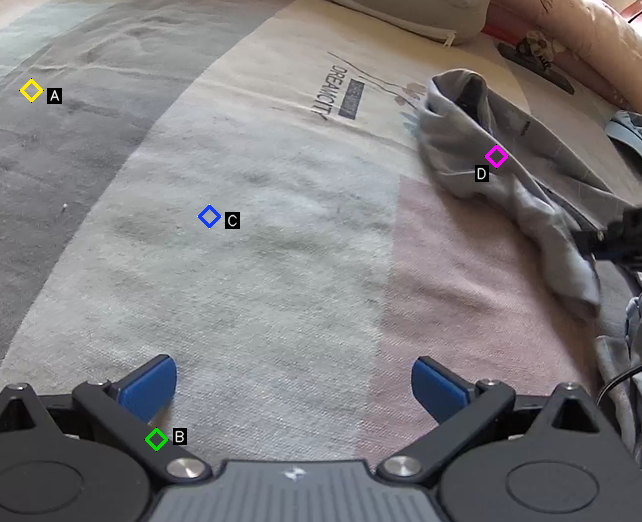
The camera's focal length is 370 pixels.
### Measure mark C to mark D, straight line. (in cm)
20.5 cm

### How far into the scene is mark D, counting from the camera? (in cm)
24.5 cm

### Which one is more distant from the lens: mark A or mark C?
mark A

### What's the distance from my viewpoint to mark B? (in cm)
6.6 cm

